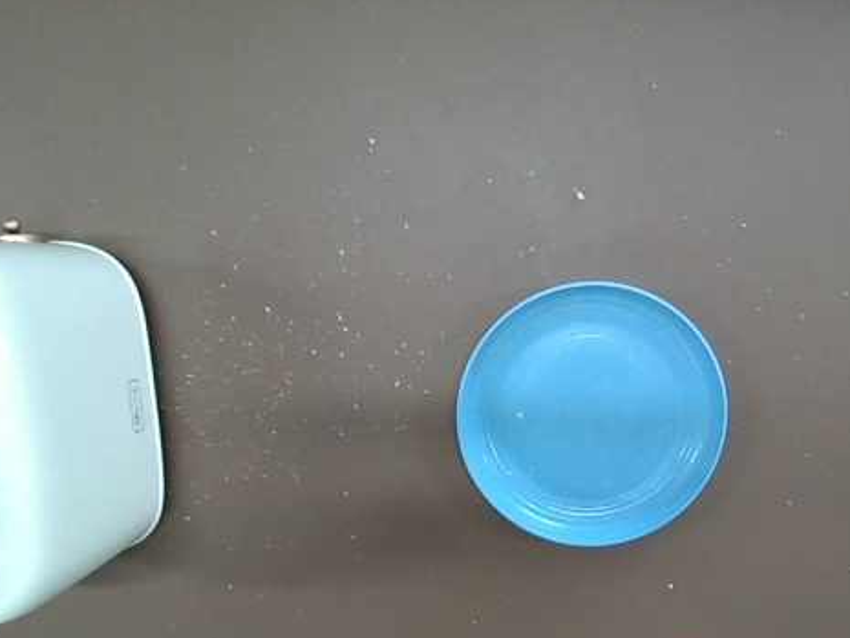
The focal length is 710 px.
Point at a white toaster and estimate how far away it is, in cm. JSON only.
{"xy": [35, 426], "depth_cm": 39.1}
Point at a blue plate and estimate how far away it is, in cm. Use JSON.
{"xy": [593, 403], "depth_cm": 53.4}
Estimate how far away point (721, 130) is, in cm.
50.8
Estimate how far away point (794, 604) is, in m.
0.571
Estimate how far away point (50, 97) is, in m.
0.502
